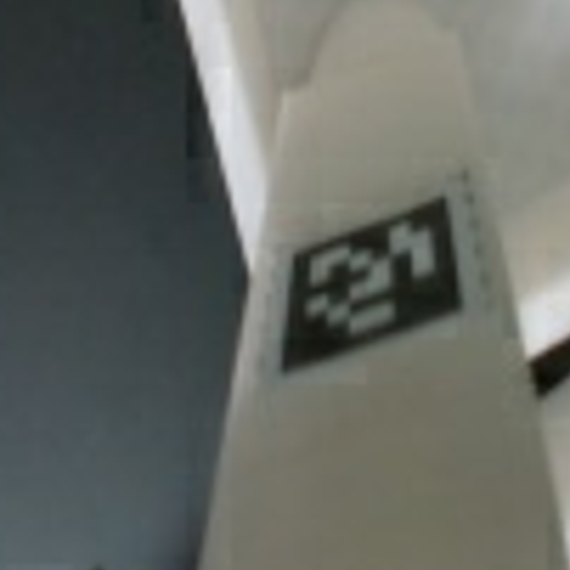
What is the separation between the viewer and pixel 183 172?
19.1 cm

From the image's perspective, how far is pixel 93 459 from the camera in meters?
0.21

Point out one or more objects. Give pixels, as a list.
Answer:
- leg [375,420]

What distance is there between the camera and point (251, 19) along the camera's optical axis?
0.566ft

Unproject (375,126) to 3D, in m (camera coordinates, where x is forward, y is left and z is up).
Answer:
(0.136, -0.014, 0.014)

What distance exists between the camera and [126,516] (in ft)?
0.69

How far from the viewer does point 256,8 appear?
0.577 ft

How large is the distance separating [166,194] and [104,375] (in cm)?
2.8

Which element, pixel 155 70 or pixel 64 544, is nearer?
pixel 155 70

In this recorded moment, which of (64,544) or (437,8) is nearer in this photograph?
(437,8)

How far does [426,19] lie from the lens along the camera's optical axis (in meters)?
0.18

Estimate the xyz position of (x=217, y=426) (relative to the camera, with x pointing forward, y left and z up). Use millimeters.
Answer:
(203, 15, -18)

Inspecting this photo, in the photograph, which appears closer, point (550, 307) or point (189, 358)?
point (550, 307)

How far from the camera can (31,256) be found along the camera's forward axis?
7.79 inches

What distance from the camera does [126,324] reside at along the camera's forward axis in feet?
0.65

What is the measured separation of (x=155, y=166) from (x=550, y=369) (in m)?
0.09

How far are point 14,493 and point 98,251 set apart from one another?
0.04 m

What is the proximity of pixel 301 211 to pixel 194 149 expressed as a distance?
69 mm
